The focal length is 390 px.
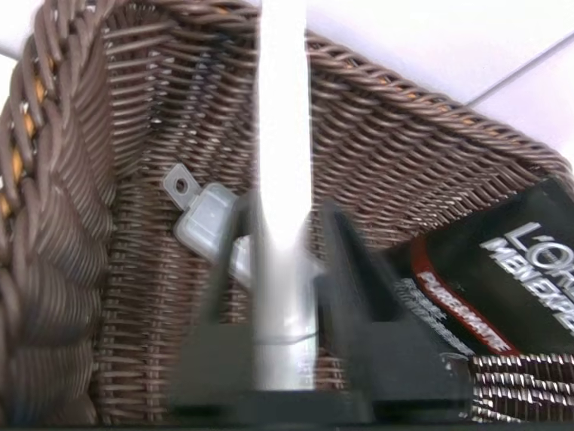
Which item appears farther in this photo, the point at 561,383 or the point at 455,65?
the point at 561,383

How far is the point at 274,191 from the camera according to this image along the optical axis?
159 millimetres

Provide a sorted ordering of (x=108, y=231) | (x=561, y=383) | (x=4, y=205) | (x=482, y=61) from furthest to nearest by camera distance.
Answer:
(x=561, y=383) > (x=482, y=61) > (x=108, y=231) > (x=4, y=205)

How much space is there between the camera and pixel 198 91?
0.186 meters

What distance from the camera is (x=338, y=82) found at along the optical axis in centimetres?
18.8

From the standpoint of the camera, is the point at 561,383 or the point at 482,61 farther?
the point at 561,383

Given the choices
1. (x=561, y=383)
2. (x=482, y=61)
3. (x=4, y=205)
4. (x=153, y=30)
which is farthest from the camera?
(x=561, y=383)

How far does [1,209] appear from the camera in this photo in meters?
0.091

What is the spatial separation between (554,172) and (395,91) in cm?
12.7

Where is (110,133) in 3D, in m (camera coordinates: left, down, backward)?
(0.080, -0.037, -0.168)

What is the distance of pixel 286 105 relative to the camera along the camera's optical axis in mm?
164

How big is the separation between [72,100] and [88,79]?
16 millimetres

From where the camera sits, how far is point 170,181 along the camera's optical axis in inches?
8.18

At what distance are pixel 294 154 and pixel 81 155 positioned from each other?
82 millimetres

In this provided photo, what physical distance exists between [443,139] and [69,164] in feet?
0.623

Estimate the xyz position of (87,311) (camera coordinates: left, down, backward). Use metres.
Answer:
(0.083, 0.040, -0.153)

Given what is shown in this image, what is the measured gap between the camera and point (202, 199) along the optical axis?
0.675ft

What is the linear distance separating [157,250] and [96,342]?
5.3 centimetres

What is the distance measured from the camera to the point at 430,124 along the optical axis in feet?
0.699

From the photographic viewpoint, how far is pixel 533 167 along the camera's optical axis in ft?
0.806

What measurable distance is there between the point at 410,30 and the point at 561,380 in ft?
0.696

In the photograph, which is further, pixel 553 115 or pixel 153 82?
pixel 553 115

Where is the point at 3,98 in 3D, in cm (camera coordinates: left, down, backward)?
(15.2, -6.3, -19.3)
